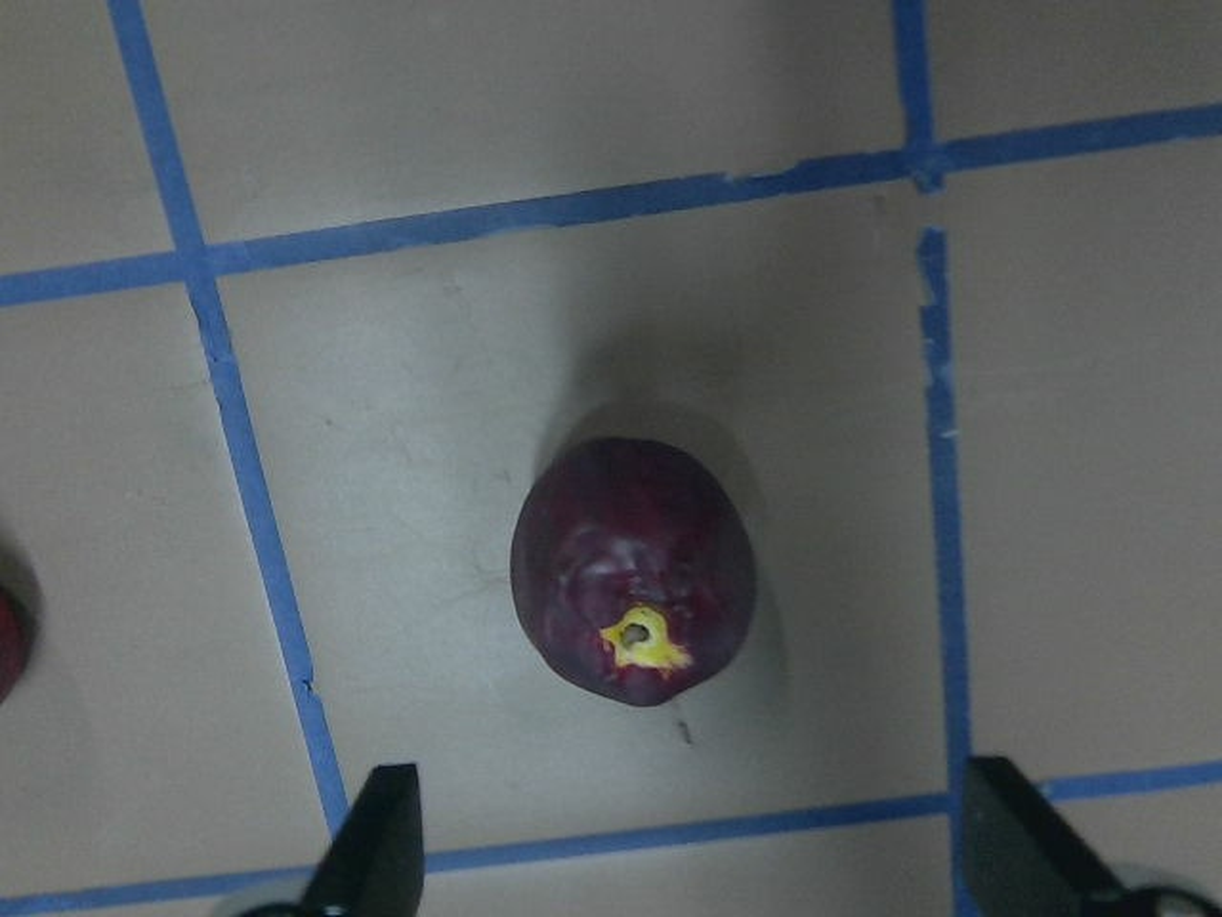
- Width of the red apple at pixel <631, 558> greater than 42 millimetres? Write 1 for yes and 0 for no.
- 1
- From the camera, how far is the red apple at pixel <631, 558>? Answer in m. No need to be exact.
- Approximately 0.24 metres.
